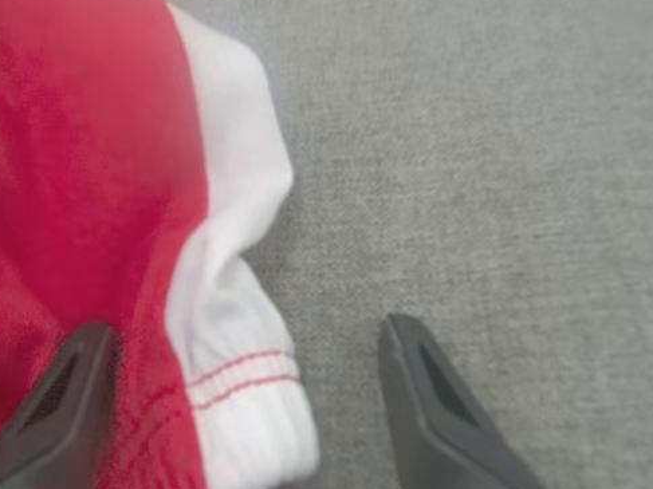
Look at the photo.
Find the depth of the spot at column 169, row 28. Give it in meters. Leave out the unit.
0.104
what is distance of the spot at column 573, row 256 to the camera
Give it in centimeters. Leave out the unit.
10.6
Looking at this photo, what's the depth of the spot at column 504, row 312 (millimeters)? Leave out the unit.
101
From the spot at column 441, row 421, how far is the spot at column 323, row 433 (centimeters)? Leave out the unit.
1.8
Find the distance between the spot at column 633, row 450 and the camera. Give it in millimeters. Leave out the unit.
87
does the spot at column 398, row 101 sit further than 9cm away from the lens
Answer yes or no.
Yes
